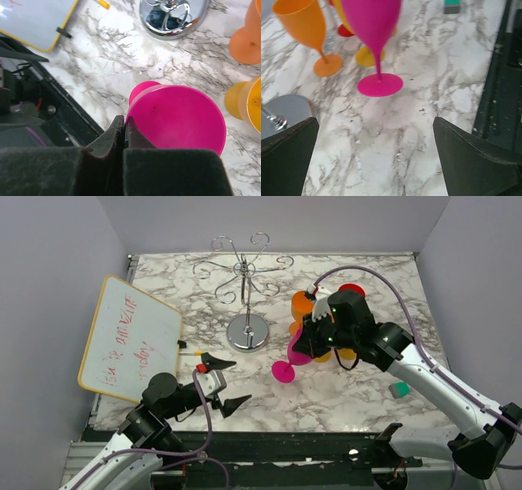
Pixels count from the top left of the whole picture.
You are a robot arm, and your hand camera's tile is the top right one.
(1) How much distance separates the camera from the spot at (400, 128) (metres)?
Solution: ~0.358 m
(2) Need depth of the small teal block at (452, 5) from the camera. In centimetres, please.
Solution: ~52.5 cm
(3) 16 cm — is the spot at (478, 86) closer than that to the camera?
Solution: no
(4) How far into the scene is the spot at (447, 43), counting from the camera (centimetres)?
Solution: ~47.0 cm
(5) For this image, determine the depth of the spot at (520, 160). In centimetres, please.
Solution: ~6.9 cm
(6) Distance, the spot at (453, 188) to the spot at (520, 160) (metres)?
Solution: ~0.052 m
